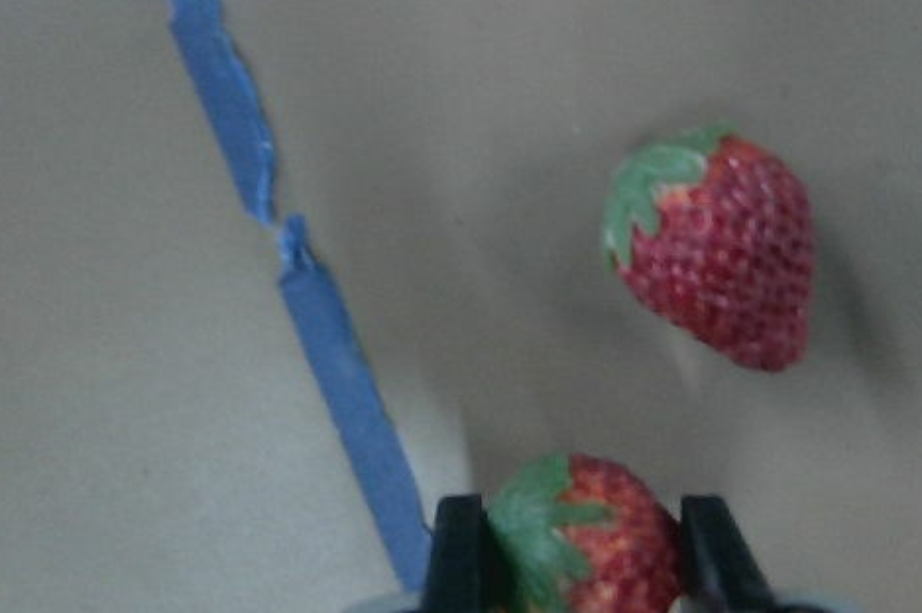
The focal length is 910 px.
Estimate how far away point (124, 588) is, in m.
0.167
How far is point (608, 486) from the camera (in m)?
0.140
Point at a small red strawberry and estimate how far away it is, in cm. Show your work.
Position in the image: (708, 236)
Endpoints: (616, 173), (808, 292)
Size in the image = sqrt((808 - 616)^2 + (292 - 173)^2) = 226 px
True size ≈ 3.5 cm
Distance = focal length * true size / size in the image = 910 * 3.5 / 226 = 14.1 cm
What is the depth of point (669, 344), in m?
0.165
